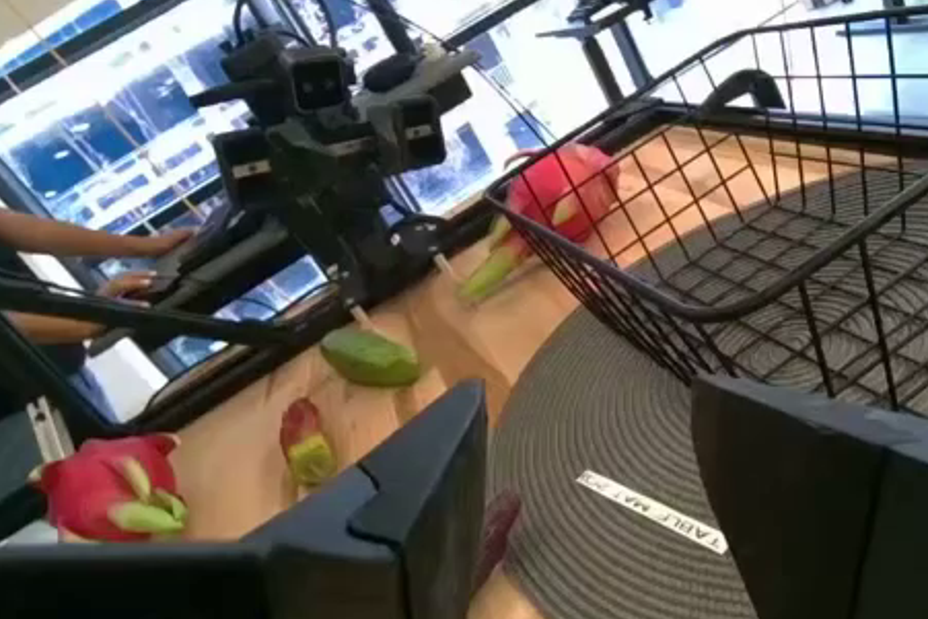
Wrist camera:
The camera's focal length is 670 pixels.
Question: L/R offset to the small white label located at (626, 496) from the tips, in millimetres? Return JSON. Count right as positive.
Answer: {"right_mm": 37}

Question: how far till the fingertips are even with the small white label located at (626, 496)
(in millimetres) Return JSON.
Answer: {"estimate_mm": 183}

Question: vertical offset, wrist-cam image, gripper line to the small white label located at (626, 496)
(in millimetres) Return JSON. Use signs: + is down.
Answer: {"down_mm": 160}

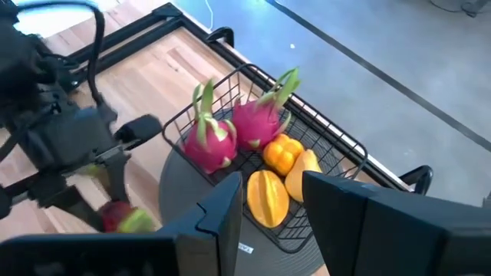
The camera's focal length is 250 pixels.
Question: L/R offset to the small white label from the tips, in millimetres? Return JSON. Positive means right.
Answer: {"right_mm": -15}

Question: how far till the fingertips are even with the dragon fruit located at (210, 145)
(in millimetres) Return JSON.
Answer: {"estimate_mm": 282}

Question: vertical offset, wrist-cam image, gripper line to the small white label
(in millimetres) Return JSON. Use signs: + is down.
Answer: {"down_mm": 288}

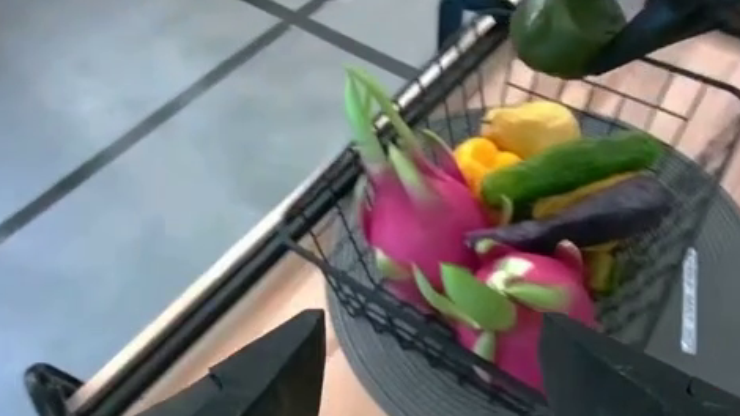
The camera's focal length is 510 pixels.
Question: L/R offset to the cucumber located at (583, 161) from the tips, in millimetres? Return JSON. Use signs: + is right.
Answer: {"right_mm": 128}

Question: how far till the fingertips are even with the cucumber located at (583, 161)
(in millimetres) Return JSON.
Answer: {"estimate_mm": 281}

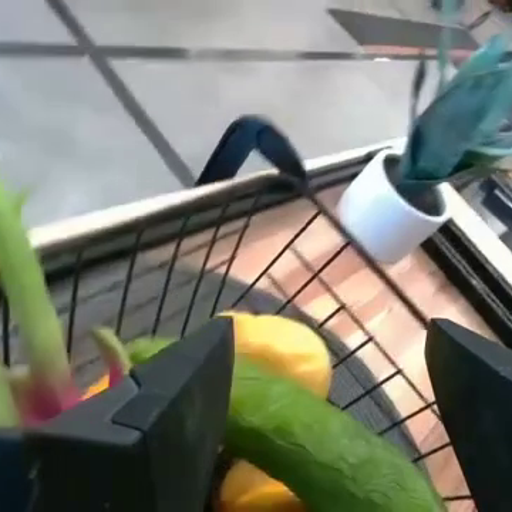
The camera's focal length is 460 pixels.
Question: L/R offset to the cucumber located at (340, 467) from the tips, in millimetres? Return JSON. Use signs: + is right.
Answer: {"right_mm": 9}

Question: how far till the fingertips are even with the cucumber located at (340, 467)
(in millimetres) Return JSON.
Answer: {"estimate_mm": 66}

